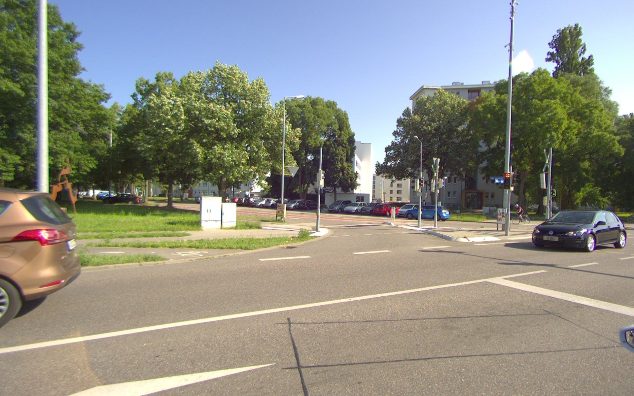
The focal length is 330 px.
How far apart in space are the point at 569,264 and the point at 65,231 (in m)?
10.3

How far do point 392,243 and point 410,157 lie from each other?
119 ft

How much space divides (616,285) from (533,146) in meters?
38.6

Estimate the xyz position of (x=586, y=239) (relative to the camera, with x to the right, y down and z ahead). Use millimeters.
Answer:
(9550, 1356, 11607)

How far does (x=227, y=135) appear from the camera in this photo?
24.3m

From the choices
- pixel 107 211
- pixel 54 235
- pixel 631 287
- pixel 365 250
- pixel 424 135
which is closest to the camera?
pixel 54 235

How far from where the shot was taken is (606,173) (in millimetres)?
36958

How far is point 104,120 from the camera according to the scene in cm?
3800

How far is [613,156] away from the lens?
40.6 m

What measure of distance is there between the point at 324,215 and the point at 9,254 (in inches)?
1041

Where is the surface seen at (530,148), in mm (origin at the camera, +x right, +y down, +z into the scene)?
(25259, -6017, 38887)

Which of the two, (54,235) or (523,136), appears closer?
(54,235)

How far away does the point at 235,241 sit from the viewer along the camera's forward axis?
10721mm

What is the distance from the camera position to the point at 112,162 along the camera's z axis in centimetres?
4486

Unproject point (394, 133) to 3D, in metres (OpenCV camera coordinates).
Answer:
(12.06, -10.33, 52.50)

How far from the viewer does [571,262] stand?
27.6 feet

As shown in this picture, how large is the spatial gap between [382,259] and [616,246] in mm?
9903

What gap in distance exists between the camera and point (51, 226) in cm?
381

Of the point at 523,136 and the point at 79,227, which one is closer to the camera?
the point at 79,227

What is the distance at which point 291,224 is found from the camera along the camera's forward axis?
19.1m

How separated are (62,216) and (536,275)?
830 centimetres

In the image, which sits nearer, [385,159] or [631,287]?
[631,287]

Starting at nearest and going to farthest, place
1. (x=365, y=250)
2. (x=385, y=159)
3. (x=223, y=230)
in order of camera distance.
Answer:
(x=365, y=250) < (x=223, y=230) < (x=385, y=159)
